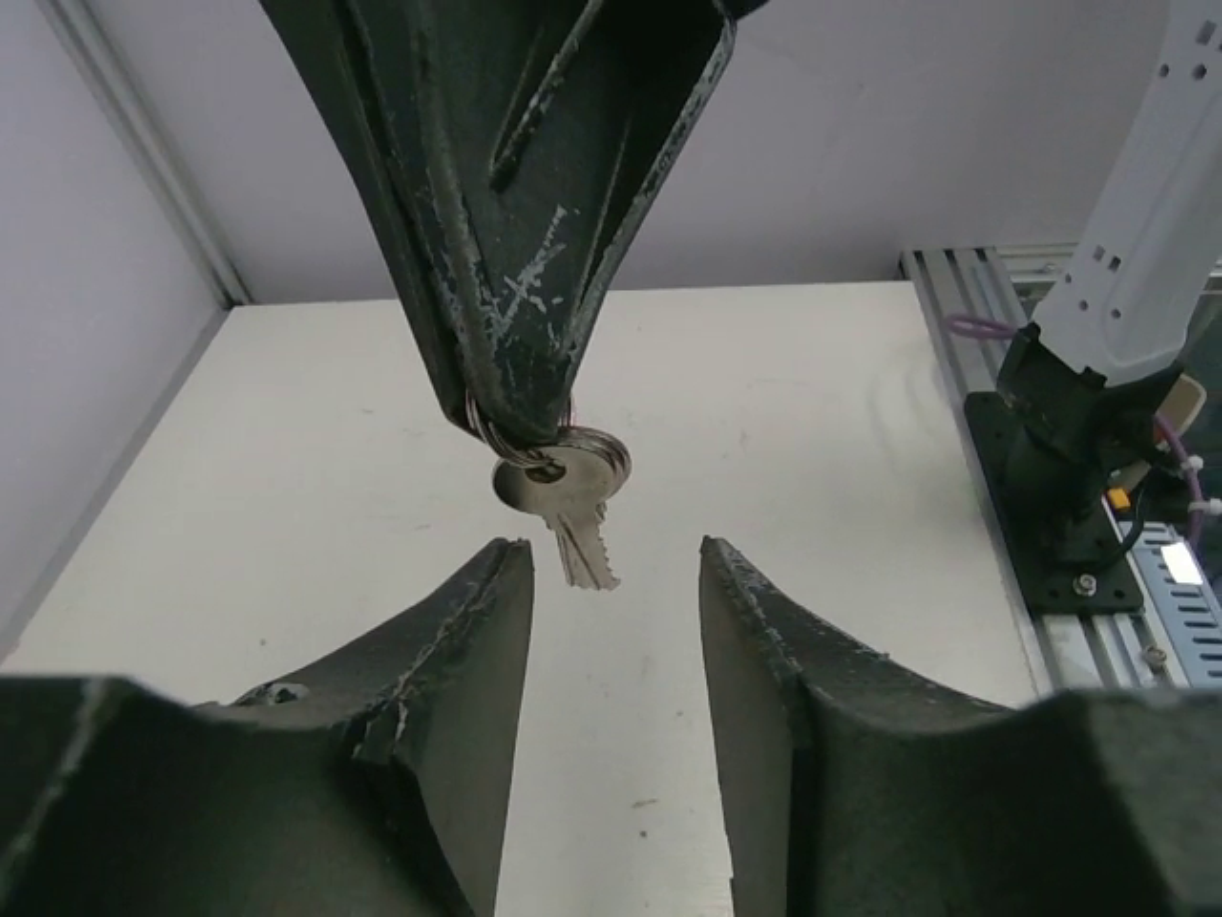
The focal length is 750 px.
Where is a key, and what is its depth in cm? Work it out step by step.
Pixel: (569, 495)
Edges: (498, 498), (605, 510)
Size in the image = sqrt((605 - 498)^2 + (510 - 498)^2) = 108 px
Actual size: about 1.8 cm
Distance from the camera = focal length * actual size / size in the image = 750 * 1.8 / 108 = 12.5 cm
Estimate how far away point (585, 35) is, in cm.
11.4
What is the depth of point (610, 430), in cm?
62.4
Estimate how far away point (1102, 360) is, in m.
0.40
